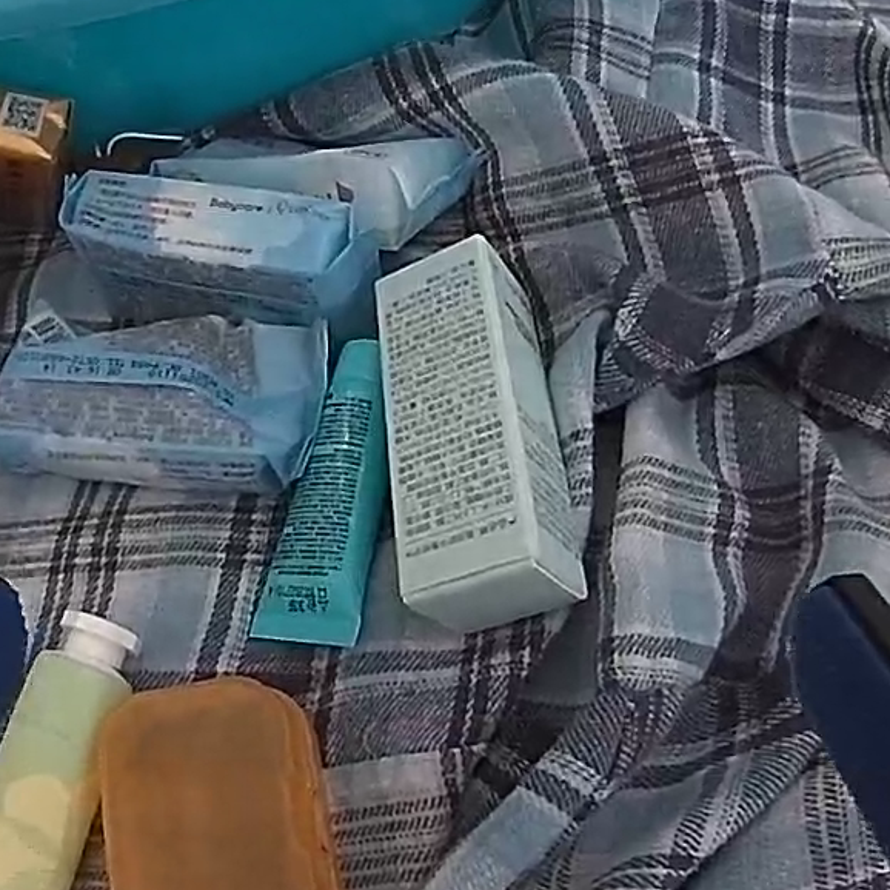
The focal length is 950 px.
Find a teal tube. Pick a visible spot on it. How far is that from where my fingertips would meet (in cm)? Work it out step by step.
Where the fingertips would meet: at (407, 571), depth: about 12.9 cm
Teal tube: at (328, 499), depth: about 19.8 cm
Ahead = object depth - fingertip depth = 19.8 - 12.9 = 6.9 cm
Right of the fingertips: about -1.6 cm
Down from the fingertips: about 0.4 cm
Total distance = sqrt(ahead^2 + right^2 + down^2) = sqrt(6.9^2 + (-1.6)^2 + 0.4^2) = 7.1 cm
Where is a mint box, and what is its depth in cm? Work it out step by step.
Position in the image: (475, 445)
Opposite edges: (387, 440), (557, 427)
Apparent span = sqrt((557 - 387)^2 + (440 - 427)^2) = 170 px
True span: about 3.5 cm
Depth = focal length * true span / apparent span = 950 * 3.5 / 170 = 19.6 cm
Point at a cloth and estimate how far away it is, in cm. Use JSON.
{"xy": [790, 237], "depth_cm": 20.6}
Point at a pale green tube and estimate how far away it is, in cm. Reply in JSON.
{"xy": [13, 869], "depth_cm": 14.8}
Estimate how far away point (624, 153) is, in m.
0.23
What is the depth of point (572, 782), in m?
0.15
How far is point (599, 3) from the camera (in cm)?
28.6
